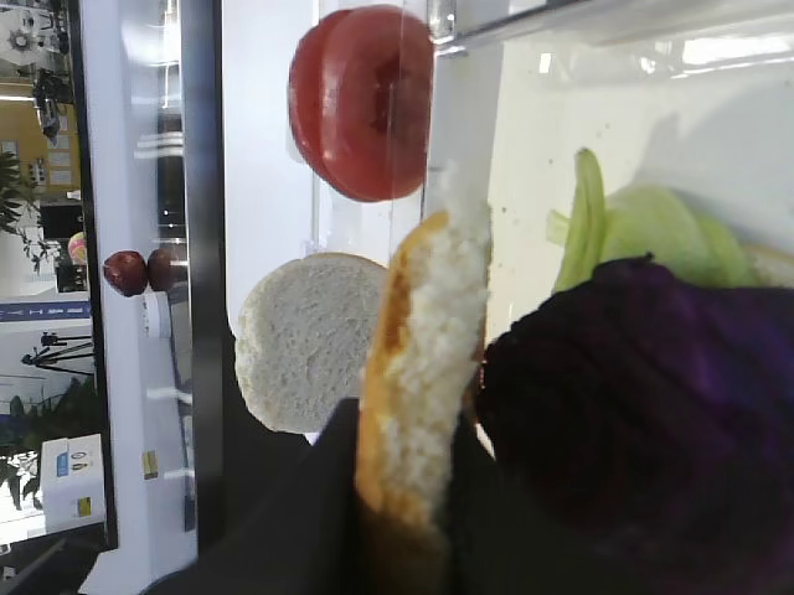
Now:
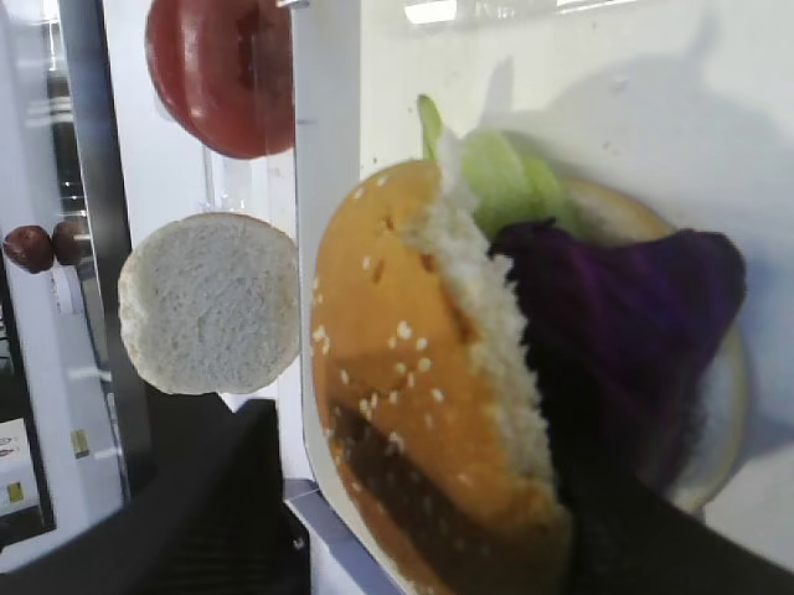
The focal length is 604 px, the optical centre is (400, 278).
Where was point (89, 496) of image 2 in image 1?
[153, 518]
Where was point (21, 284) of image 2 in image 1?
[114, 306]
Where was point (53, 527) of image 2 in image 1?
[115, 546]
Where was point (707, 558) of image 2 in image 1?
on the gripper
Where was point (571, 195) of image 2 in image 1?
[756, 262]
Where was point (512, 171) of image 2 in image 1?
[686, 233]
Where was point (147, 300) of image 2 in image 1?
[263, 336]
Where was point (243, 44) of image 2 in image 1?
[381, 91]
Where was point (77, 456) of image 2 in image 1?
[146, 477]
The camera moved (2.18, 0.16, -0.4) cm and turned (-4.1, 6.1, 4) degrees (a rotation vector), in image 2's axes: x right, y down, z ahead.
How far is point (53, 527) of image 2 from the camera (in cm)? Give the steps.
Match in image 1: (115, 546)
Lens distortion: small
With the camera's turn undone = (115, 546) rotated by (4.1, -6.1, -4) degrees = (61, 531)
Disparity in x = 61 − 53 = 8 px, too small to triangulate
Depth by eye ≈ 159.3 cm
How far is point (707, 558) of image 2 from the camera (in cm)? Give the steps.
Match in image 1: it moves with the camera, so can't triangulate
Depth by eye ≈ 6.8 cm
